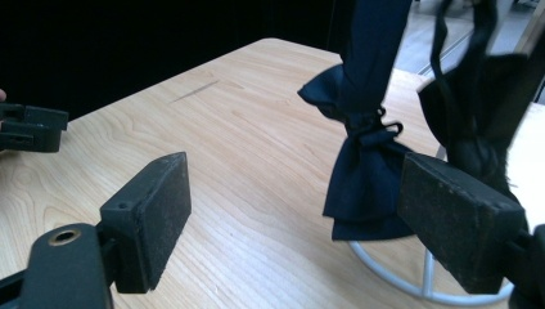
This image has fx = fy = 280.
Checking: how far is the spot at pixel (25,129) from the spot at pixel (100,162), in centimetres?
8.0 centimetres

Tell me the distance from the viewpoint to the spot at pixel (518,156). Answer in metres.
0.279 metres

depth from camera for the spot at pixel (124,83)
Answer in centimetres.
103.8 centimetres

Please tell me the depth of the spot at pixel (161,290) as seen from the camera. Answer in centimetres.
19.7 centimetres

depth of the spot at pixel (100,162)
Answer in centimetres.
30.8 centimetres

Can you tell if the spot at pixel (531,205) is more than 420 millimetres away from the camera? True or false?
False

